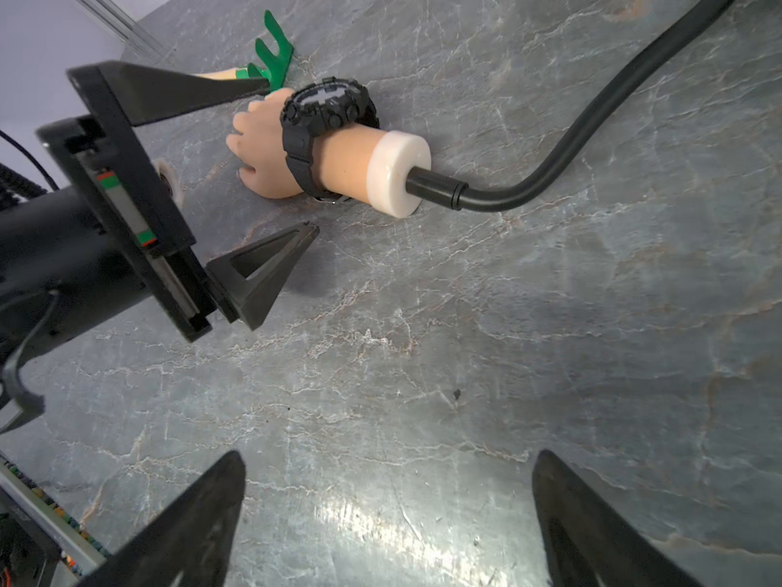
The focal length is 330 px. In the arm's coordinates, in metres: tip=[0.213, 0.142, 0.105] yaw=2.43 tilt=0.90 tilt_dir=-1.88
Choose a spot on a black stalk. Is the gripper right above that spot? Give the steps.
Black stalk: at (574, 137)
Where the gripper would land: (468, 445)
Gap right in the image ≈ 0.074 m
Gap up in the image ≈ 0.150 m
Image right, in the arm's axes = (cos(yaw), sin(yaw)) = (cos(2.43), sin(2.43)) = (-0.757, 0.653)
Image up, in the arm's axes = (-sin(yaw), cos(yaw)) = (-0.653, -0.757)
Move = gap right × image right + gap up × image up = 0.074 × (-0.757, 0.653) + 0.150 × (-0.653, -0.757) = (-0.154, -0.065) m
New position = tip + move = (0.213, 0.142) + (-0.154, -0.065) = (0.059, 0.077) m
Length of the move = √((-0.154)² + (-0.065)²) = 0.167 m
Lined up (within 0.02 m)? 0.167 ≥ 0.02, so no
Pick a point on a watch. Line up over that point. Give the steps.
Watch: at (327, 110)
Where the gripper would land: (468, 445)
Gap right in the image ≈ -0.057 m
Gap up in the image ≈ 0.179 m
Image right, in the arm's axes = (cos(yaw), sin(yaw)) = (cos(2.43), sin(2.43)) = (-0.757, 0.653)
Image up, in the arm's axes = (-sin(yaw), cos(yaw)) = (-0.653, -0.757)
Move = gap right × image right + gap up × image up = -0.057 × (-0.757, 0.653) + 0.179 × (-0.653, -0.757) = (-0.074, -0.173) m
New position = tip + move = (0.213, 0.142) + (-0.074, -0.173) = (0.139, -0.031) m
Length of the move = √((-0.074)² + (-0.173)²) = 0.188 m
Lined up already (within 0.02 m)? 0.188 ≥ 0.02, so no
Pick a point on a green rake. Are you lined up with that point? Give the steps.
Green rake: at (279, 68)
Where the gripper would land: (468, 445)
Gap right in the image ≈ -0.165 m
Gap up in the image ≈ 0.328 m
Image right, in the arm's axes = (cos(yaw), sin(yaw)) = (cos(2.43), sin(2.43)) = (-0.757, 0.653)
Image up, in the arm's axes = (-sin(yaw), cos(yaw)) = (-0.653, -0.757)
Move = gap right × image right + gap up × image up = -0.165 × (-0.757, 0.653) + 0.328 × (-0.653, -0.757) = (-0.089, -0.356) m
New position = tip + move = (0.213, 0.142) + (-0.089, -0.356) = (0.124, -0.214) m
Length of the move = √((-0.089)² + (-0.356)²) = 0.367 m
Lined up (within 0.02 m)? 0.367 ≥ 0.02, so no
